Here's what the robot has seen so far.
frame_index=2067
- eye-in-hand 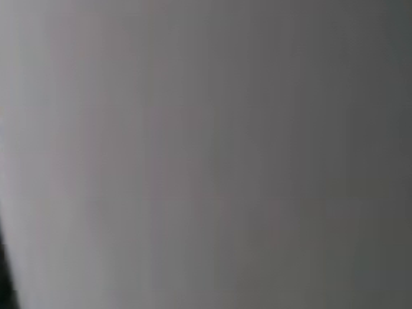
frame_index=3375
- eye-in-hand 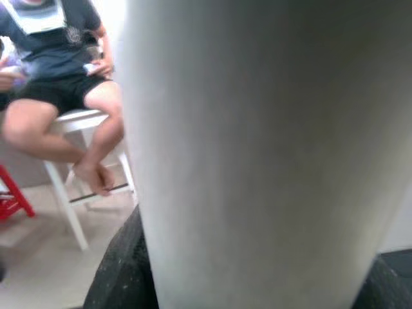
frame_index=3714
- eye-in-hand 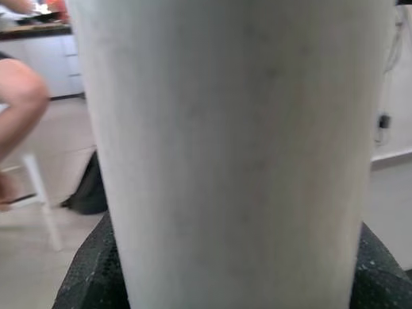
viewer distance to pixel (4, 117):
920 mm.
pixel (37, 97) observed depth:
937 mm.
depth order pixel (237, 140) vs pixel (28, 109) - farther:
Pixel (28, 109).
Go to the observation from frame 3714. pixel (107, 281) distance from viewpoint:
61 mm.
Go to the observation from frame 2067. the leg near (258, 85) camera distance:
52 mm.
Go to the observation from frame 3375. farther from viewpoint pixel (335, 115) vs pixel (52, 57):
Pixel (52, 57).
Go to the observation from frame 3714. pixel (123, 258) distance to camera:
61 mm.
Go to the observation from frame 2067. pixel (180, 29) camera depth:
51 mm.
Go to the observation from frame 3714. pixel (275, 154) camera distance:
52 mm.
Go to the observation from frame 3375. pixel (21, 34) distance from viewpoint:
1003 mm.
